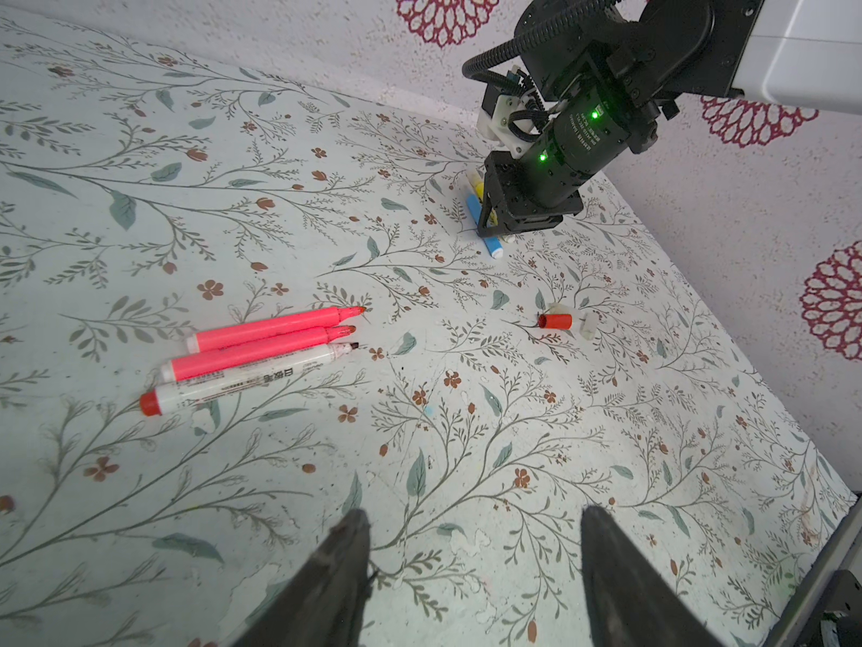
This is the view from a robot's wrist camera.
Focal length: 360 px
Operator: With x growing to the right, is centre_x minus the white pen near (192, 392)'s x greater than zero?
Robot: Yes
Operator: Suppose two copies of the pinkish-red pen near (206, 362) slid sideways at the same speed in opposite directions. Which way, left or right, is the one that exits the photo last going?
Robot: Right
